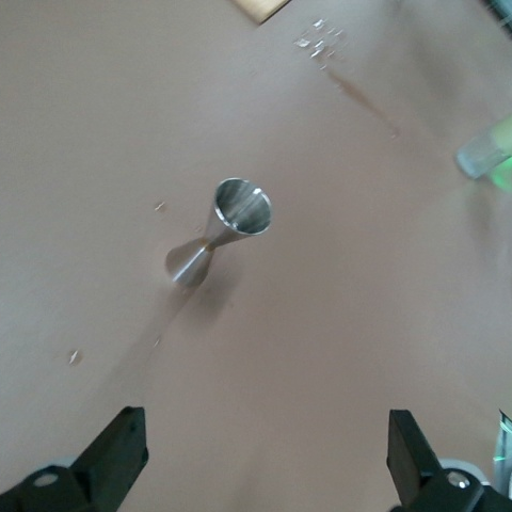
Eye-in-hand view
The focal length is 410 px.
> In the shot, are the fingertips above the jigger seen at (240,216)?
no
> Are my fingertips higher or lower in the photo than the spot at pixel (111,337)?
lower
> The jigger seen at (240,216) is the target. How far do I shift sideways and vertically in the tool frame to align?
left: 32mm, then up: 83mm
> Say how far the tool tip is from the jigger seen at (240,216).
187mm
